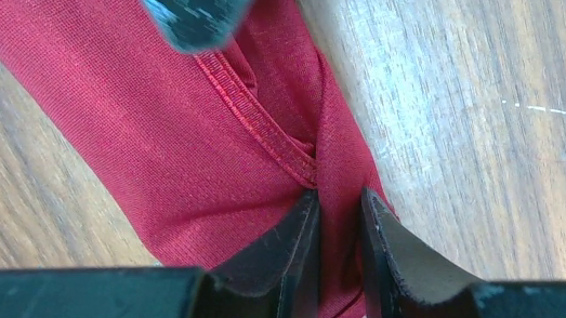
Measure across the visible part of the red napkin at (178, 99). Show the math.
Real span ≈ 8.4 cm
Edge pixels: (92, 168), (296, 6)
Span in pixels = √((296 − 92)² + (168 − 6)²) = 260 px
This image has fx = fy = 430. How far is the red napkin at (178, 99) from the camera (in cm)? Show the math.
Distance = focal length × real span ÷ span in pixels = 430 × 8.4 ÷ 260 = 13.9 cm
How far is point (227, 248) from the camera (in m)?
0.137
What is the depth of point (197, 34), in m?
0.094
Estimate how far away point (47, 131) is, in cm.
14.1
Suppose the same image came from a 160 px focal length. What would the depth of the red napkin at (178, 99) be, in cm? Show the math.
Distance = focal length × real span ÷ span in pixels = 160 × 8.4 ÷ 260 = 5.2 cm
